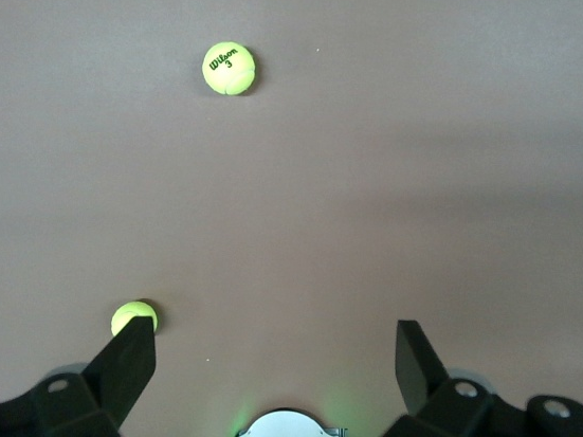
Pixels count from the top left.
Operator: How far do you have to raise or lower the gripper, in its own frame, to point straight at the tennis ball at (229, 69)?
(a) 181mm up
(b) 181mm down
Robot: a
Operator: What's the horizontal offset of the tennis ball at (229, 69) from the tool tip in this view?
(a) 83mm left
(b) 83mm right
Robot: a
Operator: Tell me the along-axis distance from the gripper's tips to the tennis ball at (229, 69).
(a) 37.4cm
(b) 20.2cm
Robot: a
